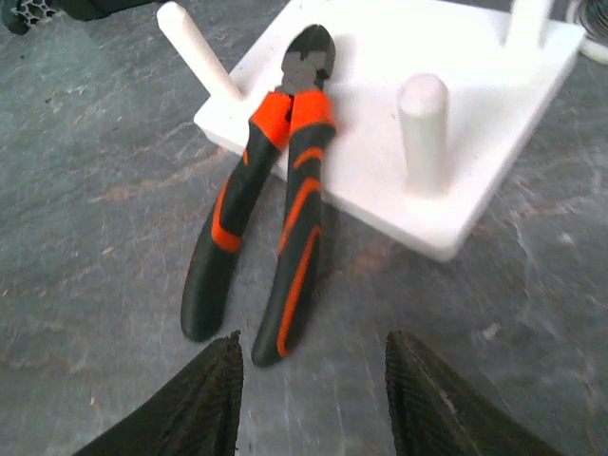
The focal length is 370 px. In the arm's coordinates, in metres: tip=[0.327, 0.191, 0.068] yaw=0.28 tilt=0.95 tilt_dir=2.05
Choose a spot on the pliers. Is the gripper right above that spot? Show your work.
Pliers: at (292, 116)
Going straight down, the gripper lands at: (349, 371)
Offset right in the image ≈ -0.013 m
Offset up in the image ≈ 0.105 m
Image right, in the arm's axes = (cos(yaw), sin(yaw)) = (cos(0.28), sin(0.28)) = (0.961, 0.276)
Image up, in the arm's axes = (-sin(yaw), cos(yaw)) = (-0.276, 0.961)
Move = offset right × image right + offset up × image up = -0.013 × (0.961, 0.276) + 0.105 × (-0.276, 0.961) = (-0.041, 0.097) m
Target = tip + move = (0.327, 0.191) + (-0.041, 0.097) = (0.286, 0.288) m
Distance to move = √((-0.041)² + 0.097²) = 0.105 m
Lined up (within 0.02 m)? 0.105 ≥ 0.02, so no
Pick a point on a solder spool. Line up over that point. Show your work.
Solder spool: at (594, 42)
Going straight down, the gripper lands at: (349, 371)
Offset right in the image ≈ 0.121 m
Offset up in the image ≈ 0.135 m
Image right, in the arm's axes = (cos(yaw), sin(yaw)) = (cos(0.28), sin(0.28)) = (0.961, 0.276)
Image up, in the arm's axes = (-sin(yaw), cos(yaw)) = (-0.276, 0.961)
Move = offset right × image right + offset up × image up = 0.121 × (0.961, 0.276) + 0.135 × (-0.276, 0.961) = (0.079, 0.163) m
Target = tip + move = (0.327, 0.191) + (0.079, 0.163) = (0.406, 0.354) m
Distance to move = √(0.079² + 0.163²) = 0.181 m
Lined up already (within 0.02 m)? 0.181 ≥ 0.02, so no
